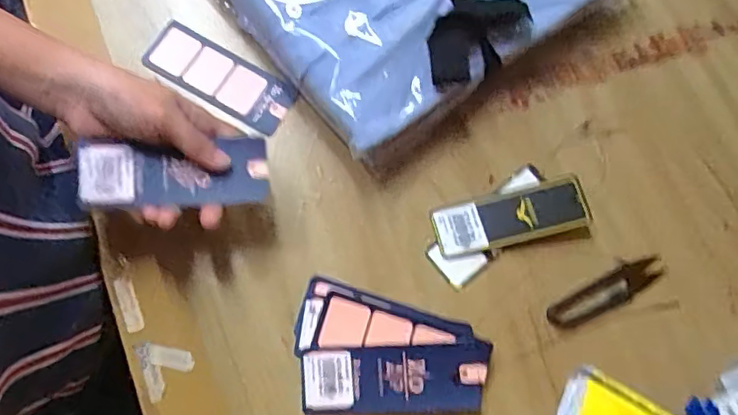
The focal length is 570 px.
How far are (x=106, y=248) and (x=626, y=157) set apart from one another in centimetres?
40.2

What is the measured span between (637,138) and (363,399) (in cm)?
29.6

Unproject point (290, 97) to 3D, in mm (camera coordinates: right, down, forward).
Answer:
(-63, -86, 440)

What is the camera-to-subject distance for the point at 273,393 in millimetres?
386

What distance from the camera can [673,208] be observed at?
1.527ft

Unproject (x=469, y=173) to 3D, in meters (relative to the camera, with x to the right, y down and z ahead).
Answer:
(0.078, -0.027, 0.452)

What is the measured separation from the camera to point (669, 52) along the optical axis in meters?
0.503

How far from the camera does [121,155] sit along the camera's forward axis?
35.3cm

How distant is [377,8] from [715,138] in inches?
11.69

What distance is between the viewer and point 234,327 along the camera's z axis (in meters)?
0.393

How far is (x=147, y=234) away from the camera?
1.307ft

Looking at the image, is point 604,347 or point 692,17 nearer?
point 604,347

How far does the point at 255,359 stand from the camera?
0.390 metres

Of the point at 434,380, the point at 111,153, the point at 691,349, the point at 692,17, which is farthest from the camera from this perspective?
the point at 692,17

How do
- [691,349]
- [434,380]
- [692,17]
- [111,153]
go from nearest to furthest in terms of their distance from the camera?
1. [111,153]
2. [434,380]
3. [691,349]
4. [692,17]

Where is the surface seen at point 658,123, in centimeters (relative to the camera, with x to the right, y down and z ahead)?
(23.1, -6.8, 47.5)

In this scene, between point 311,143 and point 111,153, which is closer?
point 111,153

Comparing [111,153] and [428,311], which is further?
[428,311]

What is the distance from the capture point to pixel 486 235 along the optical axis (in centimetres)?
43.2

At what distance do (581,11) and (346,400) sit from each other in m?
0.346

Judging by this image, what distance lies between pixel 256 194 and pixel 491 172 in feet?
0.622

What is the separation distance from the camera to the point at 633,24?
51.5cm

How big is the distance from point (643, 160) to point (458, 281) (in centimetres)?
18.1
